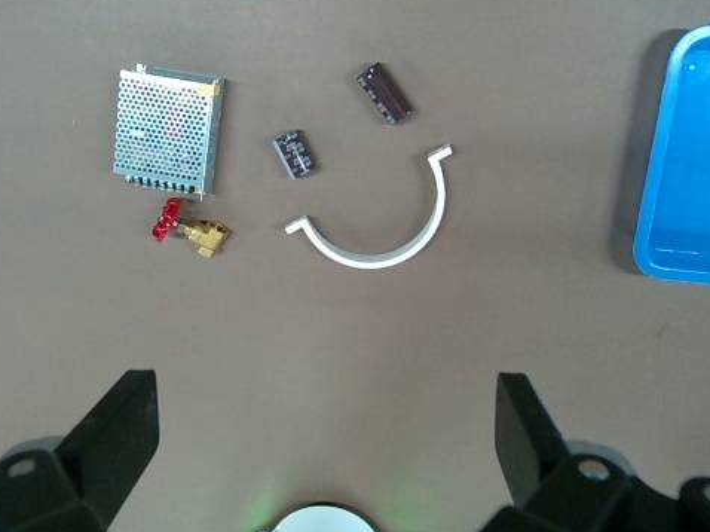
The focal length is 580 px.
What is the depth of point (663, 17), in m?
0.584
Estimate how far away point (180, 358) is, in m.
0.693
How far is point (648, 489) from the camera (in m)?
0.106
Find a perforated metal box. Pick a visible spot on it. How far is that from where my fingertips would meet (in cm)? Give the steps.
Where the fingertips would meet: at (326, 403), depth ~ 16.4 cm
Perforated metal box: at (168, 109), depth ~ 59.7 cm
Forward = object depth - fingertip depth = 59.7 - 16.4 = 43.3 cm
Right of the fingertips ~ -19.1 cm
Down from the fingertips ~ -14.2 cm
Total distance = sqrt(forward**2 + right**2 + down**2) = sqrt(43.3**2 + (-19.1)**2 + (-14.2)**2) = 49.4 cm
